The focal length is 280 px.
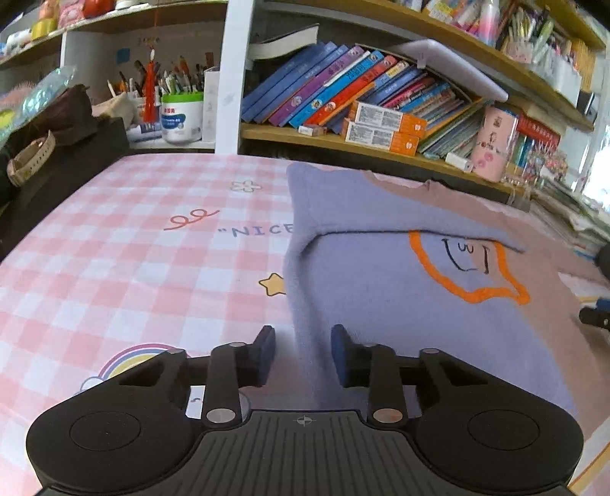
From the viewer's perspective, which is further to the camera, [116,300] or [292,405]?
[116,300]

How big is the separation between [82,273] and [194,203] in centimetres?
15.0

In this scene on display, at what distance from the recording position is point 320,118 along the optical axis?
19.93 inches

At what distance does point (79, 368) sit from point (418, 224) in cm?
32.9

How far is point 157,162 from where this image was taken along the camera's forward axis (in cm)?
39.8

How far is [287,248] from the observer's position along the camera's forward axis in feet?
0.838

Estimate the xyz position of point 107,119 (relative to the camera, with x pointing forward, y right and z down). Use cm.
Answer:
(39.5, -37.9, -27.6)

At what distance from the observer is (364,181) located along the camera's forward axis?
398mm

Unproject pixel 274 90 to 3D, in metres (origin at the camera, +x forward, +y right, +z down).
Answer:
(0.470, -0.059, -0.330)

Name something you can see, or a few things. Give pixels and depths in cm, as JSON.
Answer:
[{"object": "pen pot", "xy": [182, 115], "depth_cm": 45.1}, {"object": "pink checked cartoon tablecloth", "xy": [133, 248], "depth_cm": 22.0}]

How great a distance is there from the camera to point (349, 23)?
1.464 ft

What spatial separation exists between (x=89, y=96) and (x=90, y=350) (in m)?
0.692

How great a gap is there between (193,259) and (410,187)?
361mm

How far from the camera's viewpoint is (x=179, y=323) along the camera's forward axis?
0.168 m

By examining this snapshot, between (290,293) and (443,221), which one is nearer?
(290,293)

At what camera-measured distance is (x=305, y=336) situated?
0.165 m

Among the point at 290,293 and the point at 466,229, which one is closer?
the point at 290,293

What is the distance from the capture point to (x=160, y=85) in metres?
0.483
